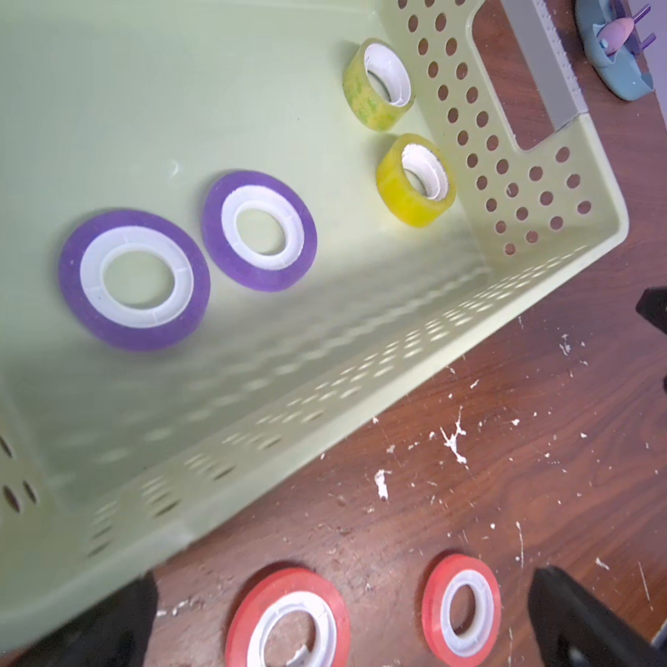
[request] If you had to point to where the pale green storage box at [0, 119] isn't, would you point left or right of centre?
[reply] right
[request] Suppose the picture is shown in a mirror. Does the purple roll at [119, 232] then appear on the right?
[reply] yes
